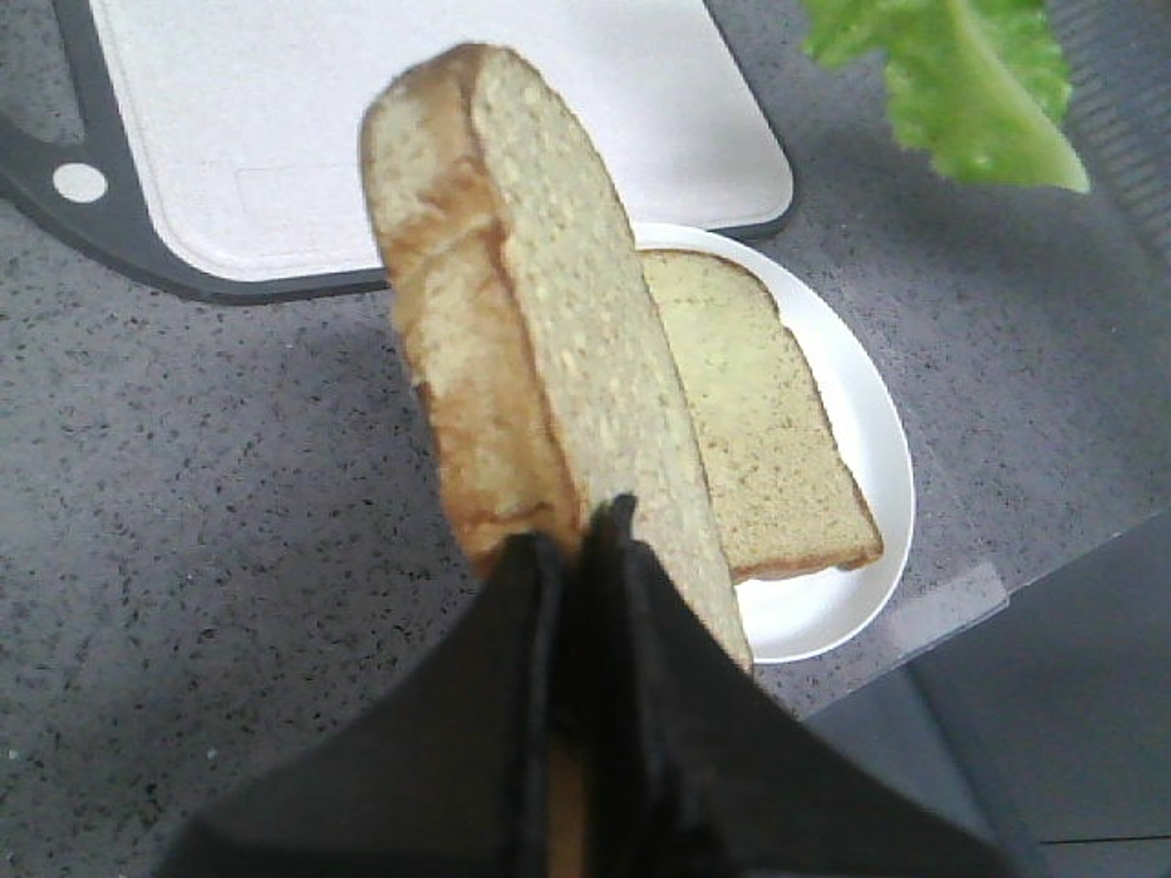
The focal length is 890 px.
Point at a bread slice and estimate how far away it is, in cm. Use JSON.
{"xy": [794, 516], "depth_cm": 34.4}
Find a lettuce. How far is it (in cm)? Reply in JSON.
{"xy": [977, 74], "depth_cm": 31.1}
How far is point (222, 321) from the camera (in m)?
0.305
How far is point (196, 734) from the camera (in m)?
0.249
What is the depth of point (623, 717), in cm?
8.4
